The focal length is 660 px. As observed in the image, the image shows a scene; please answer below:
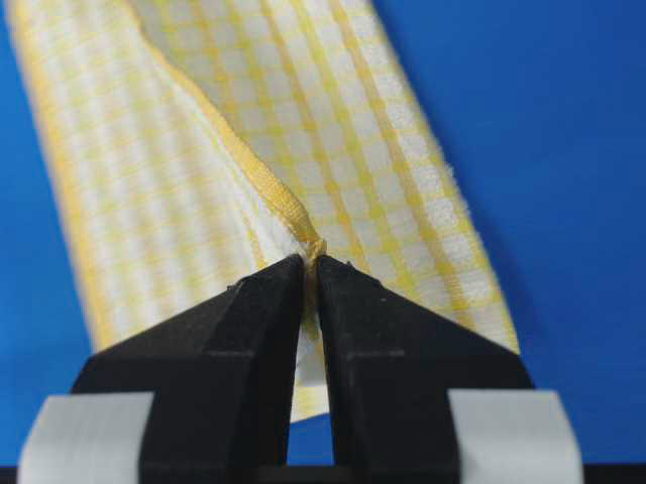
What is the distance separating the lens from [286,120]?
0.846 feet

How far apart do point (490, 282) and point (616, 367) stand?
48 millimetres

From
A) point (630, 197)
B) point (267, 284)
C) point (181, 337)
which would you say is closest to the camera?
point (181, 337)

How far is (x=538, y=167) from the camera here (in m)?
0.231

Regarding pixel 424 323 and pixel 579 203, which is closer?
pixel 424 323

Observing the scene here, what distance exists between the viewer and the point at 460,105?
244mm

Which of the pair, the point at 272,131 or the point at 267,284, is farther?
the point at 272,131

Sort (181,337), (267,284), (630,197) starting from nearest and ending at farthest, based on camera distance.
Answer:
(181,337), (267,284), (630,197)

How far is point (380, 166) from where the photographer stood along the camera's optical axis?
0.797ft

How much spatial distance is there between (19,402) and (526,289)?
195 mm

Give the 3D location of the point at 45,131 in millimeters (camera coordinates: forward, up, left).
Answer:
(280, 51, 116)

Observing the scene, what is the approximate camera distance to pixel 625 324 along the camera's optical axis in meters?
0.213

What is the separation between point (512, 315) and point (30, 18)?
24.5cm

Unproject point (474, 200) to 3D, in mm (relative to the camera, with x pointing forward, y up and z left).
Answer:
(233, 18, -55)

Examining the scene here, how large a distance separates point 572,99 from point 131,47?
0.180m

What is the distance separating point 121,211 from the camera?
260 millimetres

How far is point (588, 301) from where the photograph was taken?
0.217 metres

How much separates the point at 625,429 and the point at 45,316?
0.215 metres

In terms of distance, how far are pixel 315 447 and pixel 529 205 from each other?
0.112 metres

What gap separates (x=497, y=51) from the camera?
24.7 cm

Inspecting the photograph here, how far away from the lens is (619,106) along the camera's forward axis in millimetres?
229

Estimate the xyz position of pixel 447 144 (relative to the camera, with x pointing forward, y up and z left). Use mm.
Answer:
(241, 39, -47)
